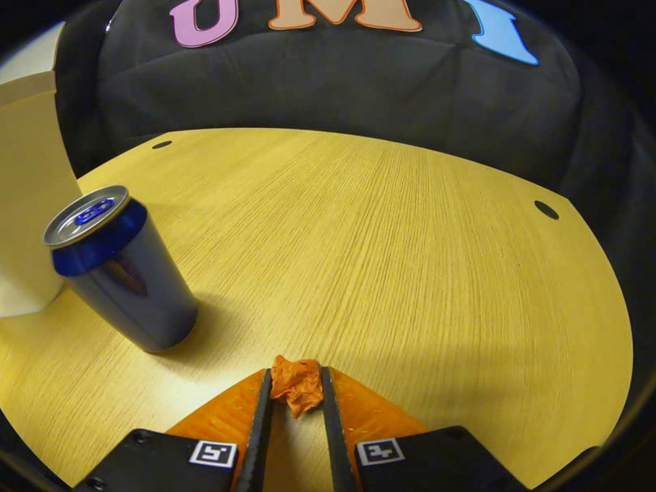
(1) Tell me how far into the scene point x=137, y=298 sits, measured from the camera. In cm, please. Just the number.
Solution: 10.3
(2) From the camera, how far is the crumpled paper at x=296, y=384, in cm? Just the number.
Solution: 11.4
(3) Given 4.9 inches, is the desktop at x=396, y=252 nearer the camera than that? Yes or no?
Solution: no
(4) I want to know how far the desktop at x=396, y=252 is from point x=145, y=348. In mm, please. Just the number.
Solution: 204
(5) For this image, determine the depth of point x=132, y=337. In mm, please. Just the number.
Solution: 115
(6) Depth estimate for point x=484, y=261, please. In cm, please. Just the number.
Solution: 22.0
